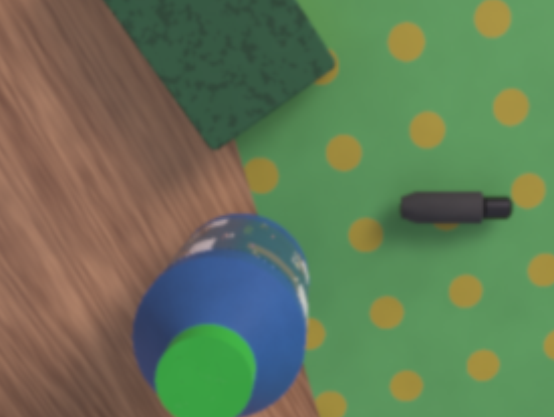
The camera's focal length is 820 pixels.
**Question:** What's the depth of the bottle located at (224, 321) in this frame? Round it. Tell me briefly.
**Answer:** About 0.27 metres from the camera.

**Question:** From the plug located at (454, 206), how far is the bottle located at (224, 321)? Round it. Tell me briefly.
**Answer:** I'd say 0.14 metres.

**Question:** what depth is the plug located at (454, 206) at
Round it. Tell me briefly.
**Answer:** Estimated at 0.37 metres.

